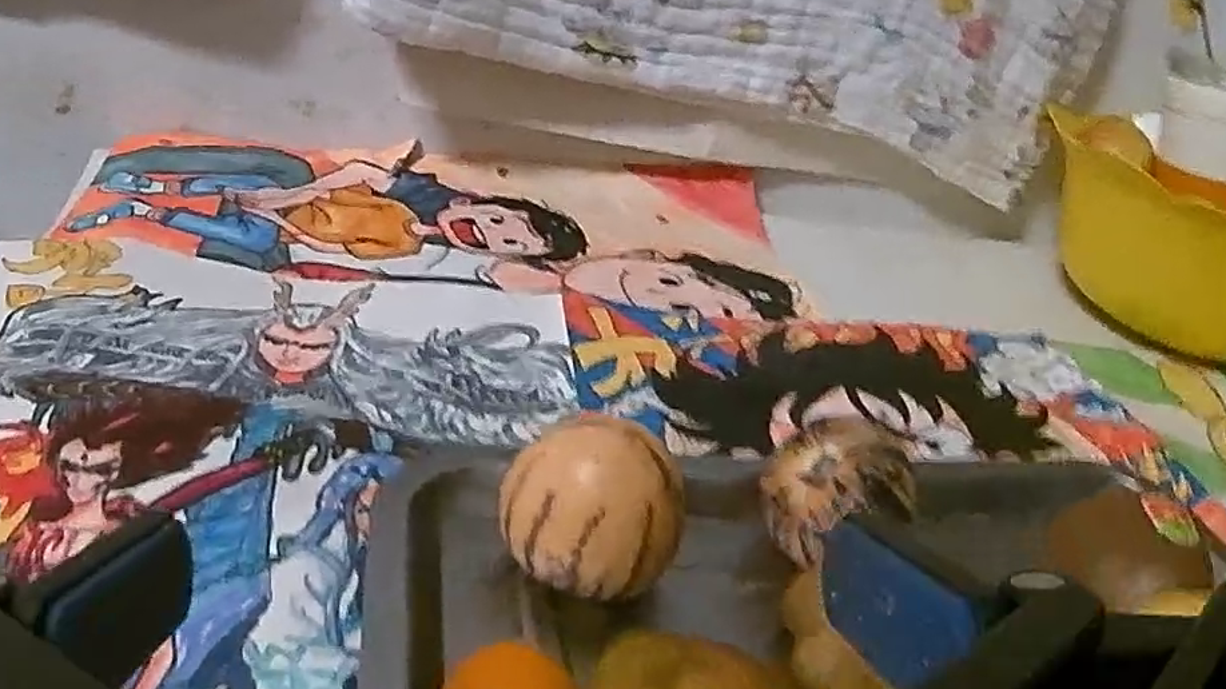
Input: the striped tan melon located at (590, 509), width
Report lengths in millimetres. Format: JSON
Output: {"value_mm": 51}
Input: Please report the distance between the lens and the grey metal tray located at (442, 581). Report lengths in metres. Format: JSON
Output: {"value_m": 0.275}
